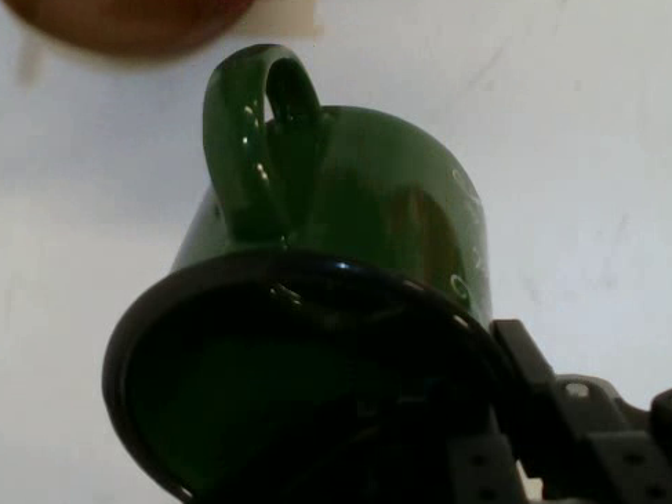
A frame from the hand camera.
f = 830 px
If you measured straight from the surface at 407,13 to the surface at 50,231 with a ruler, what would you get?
19.2 cm

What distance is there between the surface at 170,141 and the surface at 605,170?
19.4 cm

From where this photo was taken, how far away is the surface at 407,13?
38.0 cm

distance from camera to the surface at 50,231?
38.6 cm

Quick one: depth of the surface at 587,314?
35.0 cm

